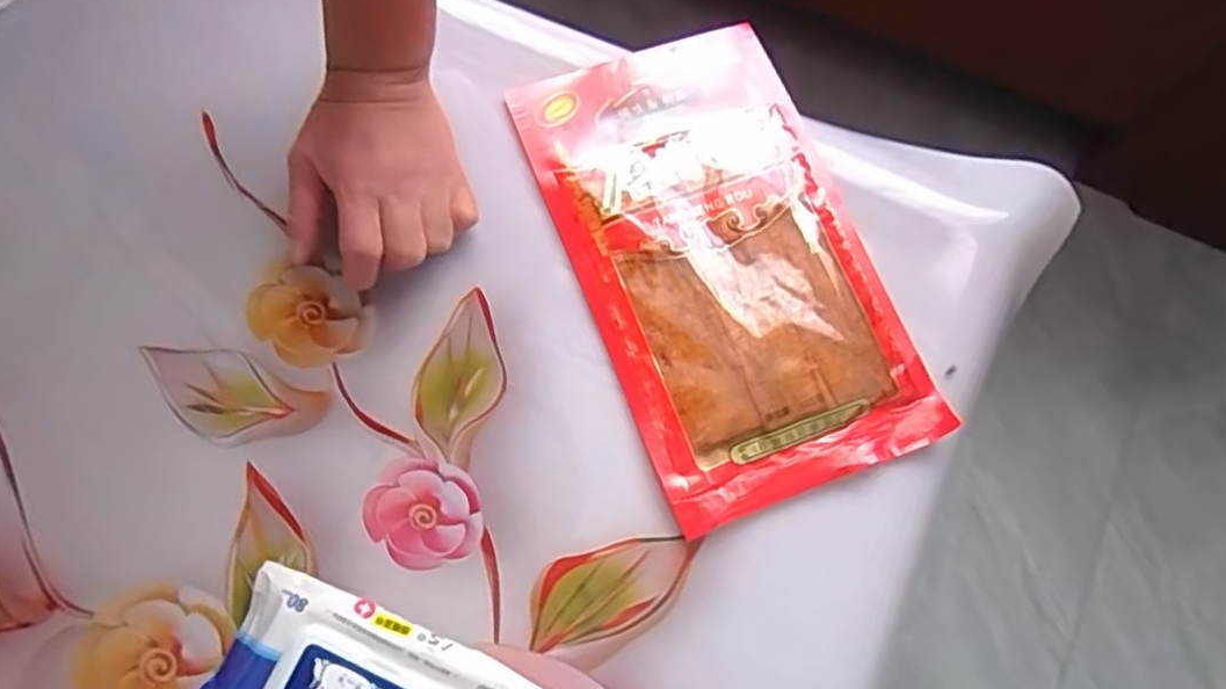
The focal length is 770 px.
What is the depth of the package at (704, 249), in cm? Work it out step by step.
Opposite edges: (645, 49), (821, 484)
True size: about 27.1 cm
Apparent size = sqrt((821 - 645)^2 + (484 - 49)^2) = 469 px
Distance = focal length * true size / apparent size = 770 * 27.1 / 469 = 44.5 cm
